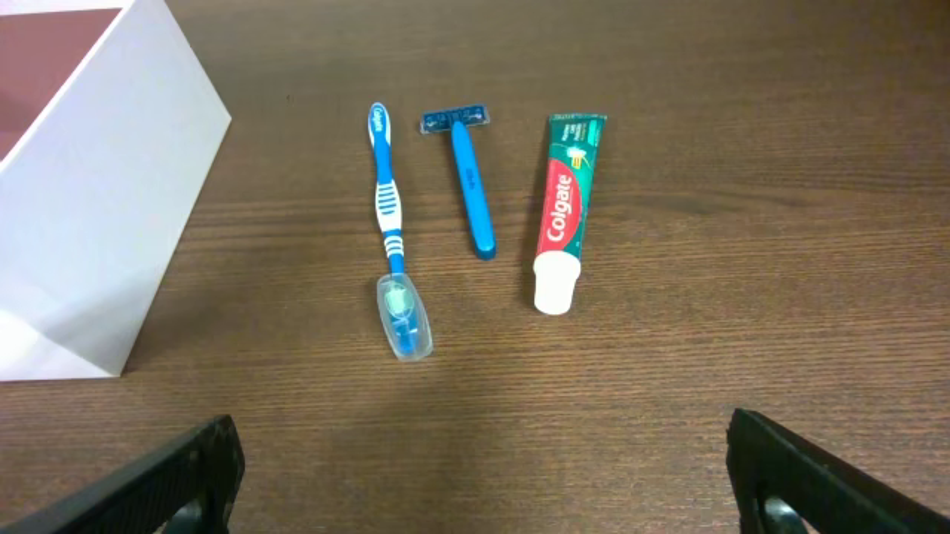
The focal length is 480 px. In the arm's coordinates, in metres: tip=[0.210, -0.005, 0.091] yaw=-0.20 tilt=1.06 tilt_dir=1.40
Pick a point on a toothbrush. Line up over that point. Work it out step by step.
Toothbrush: pixel (392, 236)
Spot straight below the gripper: (488, 522)
Gap right in the picture ≈ -0.047 m
Gap up in the picture ≈ 0.131 m
Picture right, in the arm's axes = (cos(yaw), sin(yaw)) = (cos(-0.20), sin(-0.20)) = (0.980, -0.199)
Picture up, in the arm's axes = (-sin(yaw), cos(yaw)) = (0.199, 0.980)
Move = gap right × picture right + gap up × picture up = -0.047 × (0.980, -0.199) + 0.131 × (0.199, 0.980) = (-0.020, 0.138) m
Goal = tip + move = (0.210, -0.005) + (-0.020, 0.138) = (0.190, 0.133) m
Distance to move = √((-0.020)² + 0.138²) = 0.139 m
Lined up already (within 0.02 m)? 0.139 ≥ 0.02, so no
